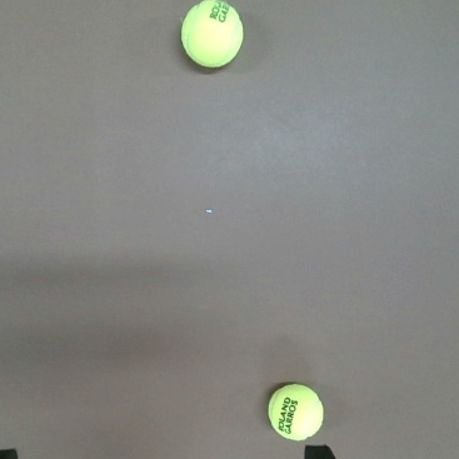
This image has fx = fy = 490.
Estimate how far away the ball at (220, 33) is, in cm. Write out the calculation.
True size ≈ 6.7 cm
Edge pixels: (181, 33), (243, 33)
Size in pixels = 243 - 181 = 62 px
Distance = focal length × true size / size in pixels = 490 × 6.7 / 62 = 53.0 cm
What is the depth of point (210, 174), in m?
0.595
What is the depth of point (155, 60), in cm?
57.3
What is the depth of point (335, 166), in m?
0.589
